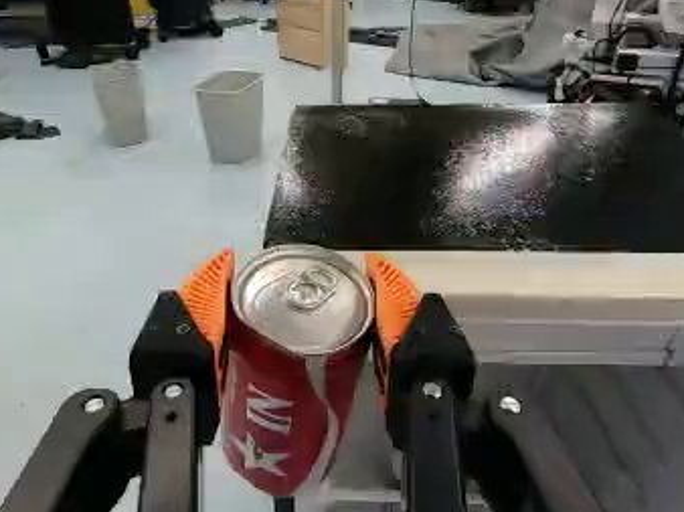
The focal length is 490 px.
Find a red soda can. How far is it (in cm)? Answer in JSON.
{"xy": [302, 302], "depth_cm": 17.9}
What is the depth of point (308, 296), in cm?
18.1
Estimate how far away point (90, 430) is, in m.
0.115
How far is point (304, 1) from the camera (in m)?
3.442
